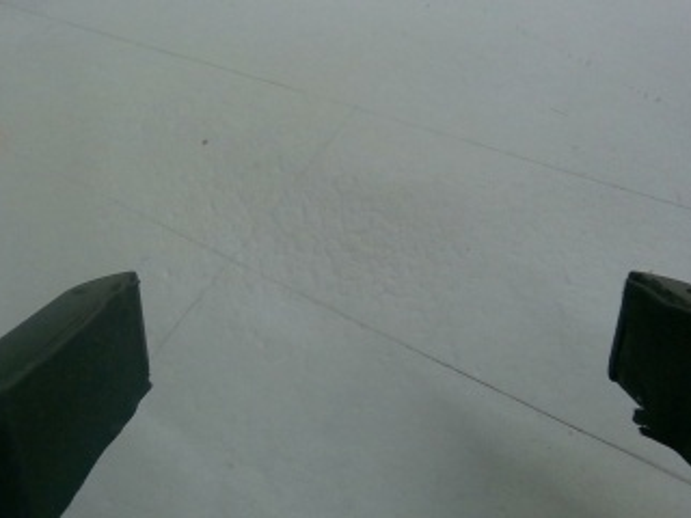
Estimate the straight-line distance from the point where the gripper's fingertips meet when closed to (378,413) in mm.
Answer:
46

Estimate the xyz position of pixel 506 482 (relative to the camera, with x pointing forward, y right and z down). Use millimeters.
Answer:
(125, 43, 59)

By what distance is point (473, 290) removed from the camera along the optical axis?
6.18 inches

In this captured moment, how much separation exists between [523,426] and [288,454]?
0.067 m

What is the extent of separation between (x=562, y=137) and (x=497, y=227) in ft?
0.183

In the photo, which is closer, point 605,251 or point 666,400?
point 666,400

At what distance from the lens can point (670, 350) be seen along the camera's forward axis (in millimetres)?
79

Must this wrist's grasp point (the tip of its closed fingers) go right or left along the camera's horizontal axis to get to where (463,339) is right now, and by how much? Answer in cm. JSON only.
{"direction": "right", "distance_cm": 3.1}

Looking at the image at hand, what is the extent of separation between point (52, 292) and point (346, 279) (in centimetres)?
10.9

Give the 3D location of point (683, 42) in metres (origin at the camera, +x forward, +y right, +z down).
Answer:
(0.219, 0.156, -0.100)

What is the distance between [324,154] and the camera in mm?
197

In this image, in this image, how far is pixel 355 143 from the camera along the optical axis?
0.653ft

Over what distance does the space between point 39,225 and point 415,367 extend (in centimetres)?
16.1

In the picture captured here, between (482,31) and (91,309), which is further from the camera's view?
(482,31)

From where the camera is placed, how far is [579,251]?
0.532ft

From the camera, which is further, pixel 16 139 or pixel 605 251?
pixel 16 139

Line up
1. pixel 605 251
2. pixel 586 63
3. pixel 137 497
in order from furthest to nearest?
pixel 586 63
pixel 605 251
pixel 137 497

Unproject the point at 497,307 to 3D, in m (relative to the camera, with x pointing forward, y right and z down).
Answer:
(0.153, 0.049, 0.016)

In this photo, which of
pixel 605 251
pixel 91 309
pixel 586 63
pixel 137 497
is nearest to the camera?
pixel 91 309

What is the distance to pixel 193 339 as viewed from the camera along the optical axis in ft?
0.508

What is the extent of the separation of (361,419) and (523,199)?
10.0 centimetres

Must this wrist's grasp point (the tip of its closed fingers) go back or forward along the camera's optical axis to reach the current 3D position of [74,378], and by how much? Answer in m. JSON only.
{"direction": "back", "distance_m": 0.046}

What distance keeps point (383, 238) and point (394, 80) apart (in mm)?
91

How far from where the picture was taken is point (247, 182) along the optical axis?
0.630 feet

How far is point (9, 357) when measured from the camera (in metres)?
0.060

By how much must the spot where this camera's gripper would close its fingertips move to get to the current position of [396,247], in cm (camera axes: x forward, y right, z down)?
(5.6, 1.2, -1.1)

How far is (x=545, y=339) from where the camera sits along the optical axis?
0.146 m
